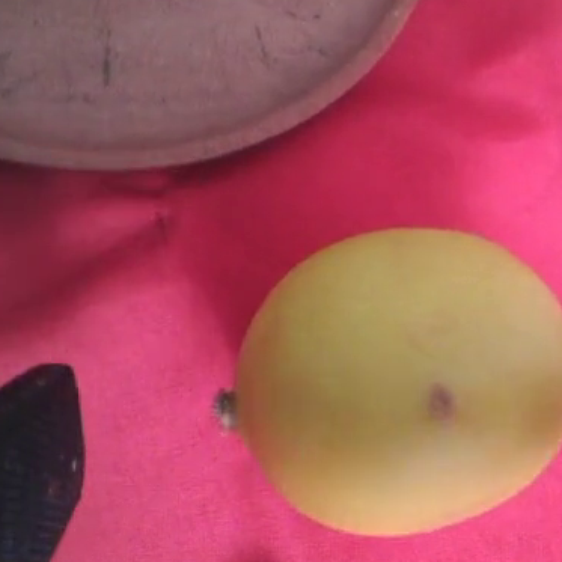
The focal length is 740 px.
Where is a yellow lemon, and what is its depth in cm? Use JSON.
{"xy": [410, 380], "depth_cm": 11.4}
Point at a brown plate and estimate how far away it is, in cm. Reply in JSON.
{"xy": [140, 3], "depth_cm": 17.3}
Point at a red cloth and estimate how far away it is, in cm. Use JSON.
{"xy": [546, 107], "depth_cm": 18.3}
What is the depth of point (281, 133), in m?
0.159
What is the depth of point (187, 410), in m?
0.151
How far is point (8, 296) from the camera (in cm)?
15.3
